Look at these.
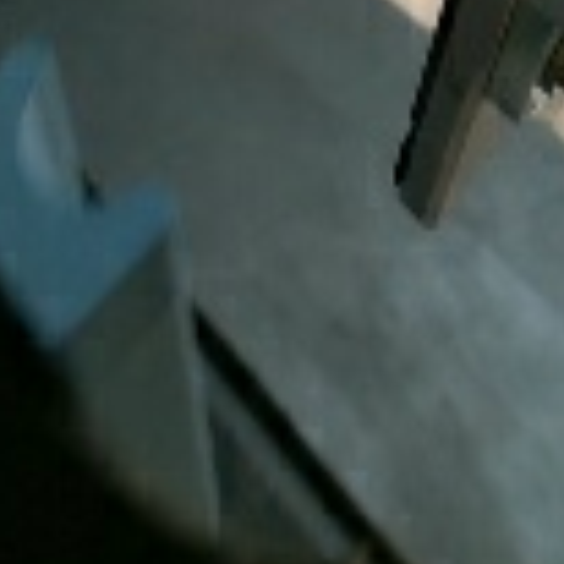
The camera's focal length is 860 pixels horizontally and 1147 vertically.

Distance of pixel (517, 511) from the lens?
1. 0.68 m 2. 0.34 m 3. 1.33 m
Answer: 2
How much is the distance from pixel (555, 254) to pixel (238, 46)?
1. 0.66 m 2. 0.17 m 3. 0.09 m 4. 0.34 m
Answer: 2
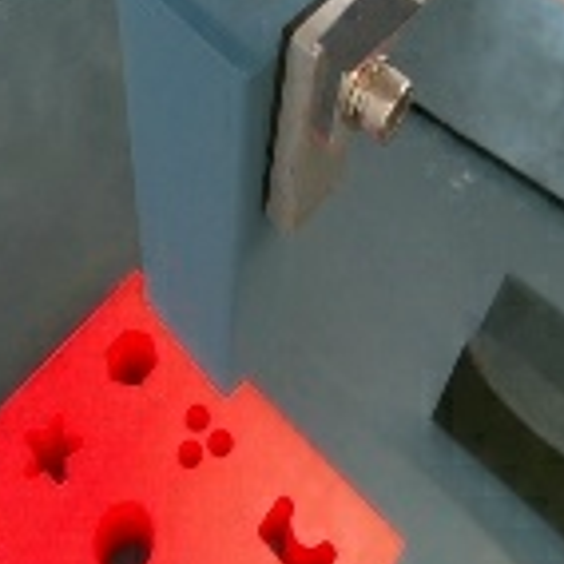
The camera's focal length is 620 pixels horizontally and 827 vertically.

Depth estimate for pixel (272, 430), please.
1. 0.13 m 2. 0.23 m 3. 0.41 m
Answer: 3
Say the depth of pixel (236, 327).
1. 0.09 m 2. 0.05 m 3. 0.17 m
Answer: 3
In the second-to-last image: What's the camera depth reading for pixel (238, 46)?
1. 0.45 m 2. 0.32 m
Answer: 1
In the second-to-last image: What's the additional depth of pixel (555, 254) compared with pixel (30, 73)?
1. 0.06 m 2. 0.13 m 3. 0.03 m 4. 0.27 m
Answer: 4
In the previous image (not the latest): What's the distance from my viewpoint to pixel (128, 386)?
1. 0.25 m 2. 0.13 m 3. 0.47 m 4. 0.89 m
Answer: 2
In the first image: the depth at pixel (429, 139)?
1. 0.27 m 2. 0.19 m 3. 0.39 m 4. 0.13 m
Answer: 4
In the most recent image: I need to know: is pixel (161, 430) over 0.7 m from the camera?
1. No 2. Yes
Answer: 1
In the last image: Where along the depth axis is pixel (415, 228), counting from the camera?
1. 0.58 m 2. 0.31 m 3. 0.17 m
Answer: 1
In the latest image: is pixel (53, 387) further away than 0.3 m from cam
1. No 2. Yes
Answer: 2
